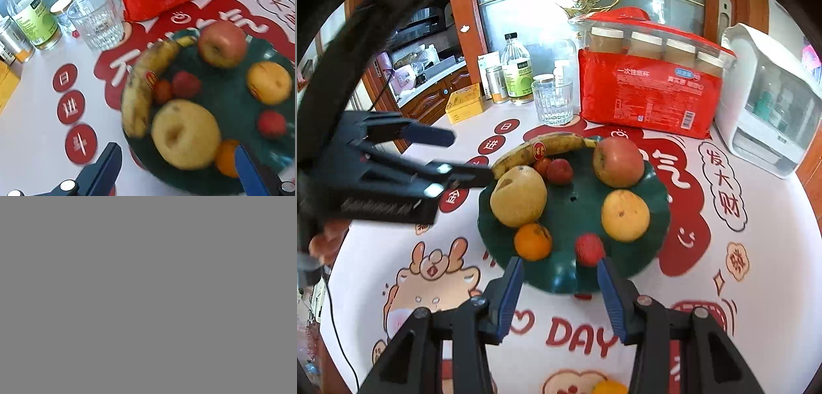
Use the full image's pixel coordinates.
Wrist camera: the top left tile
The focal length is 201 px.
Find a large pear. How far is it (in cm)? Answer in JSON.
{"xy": [184, 135], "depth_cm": 18.3}
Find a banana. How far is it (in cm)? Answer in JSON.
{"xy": [144, 86], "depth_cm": 23.1}
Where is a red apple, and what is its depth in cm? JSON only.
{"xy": [222, 44], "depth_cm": 23.9}
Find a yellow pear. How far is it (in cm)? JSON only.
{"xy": [269, 77], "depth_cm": 21.1}
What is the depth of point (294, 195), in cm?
6.4
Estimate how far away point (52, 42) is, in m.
0.36
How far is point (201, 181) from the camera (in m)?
0.20
